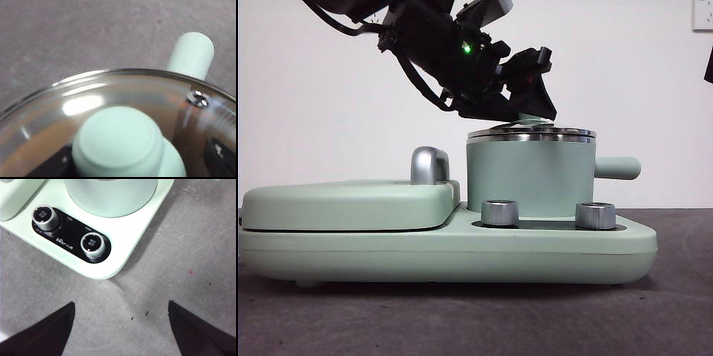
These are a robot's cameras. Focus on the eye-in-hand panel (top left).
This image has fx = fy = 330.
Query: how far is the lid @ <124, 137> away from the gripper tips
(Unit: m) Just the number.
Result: 0.028
